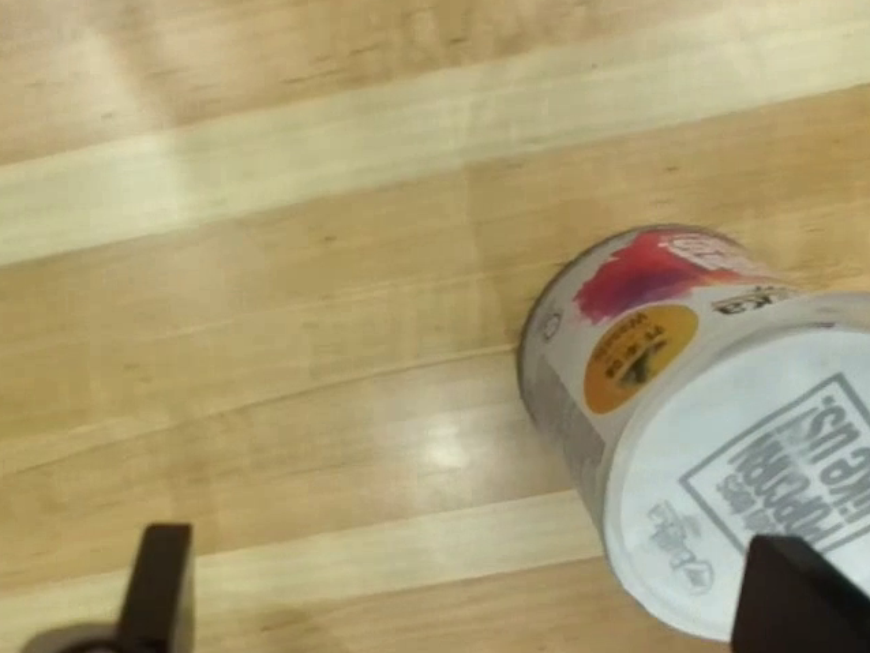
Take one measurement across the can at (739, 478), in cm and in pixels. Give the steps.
Physical size ≈ 7.6 cm
Endpoints: (685, 631), (806, 293)
Size in pixels = √((806 - 685)² + (631 - 293)²) = 359 px
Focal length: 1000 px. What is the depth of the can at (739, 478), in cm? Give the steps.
Depth = focal length × physical size / size in pixels = 1000 × 7.6 / 359 = 21.2 cm
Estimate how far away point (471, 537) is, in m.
0.324
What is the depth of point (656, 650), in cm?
34.5
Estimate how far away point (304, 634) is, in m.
0.342
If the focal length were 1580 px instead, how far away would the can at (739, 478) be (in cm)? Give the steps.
Depth = focal length × physical size / size in pixels = 1580 × 7.6 / 359 = 33.4 cm
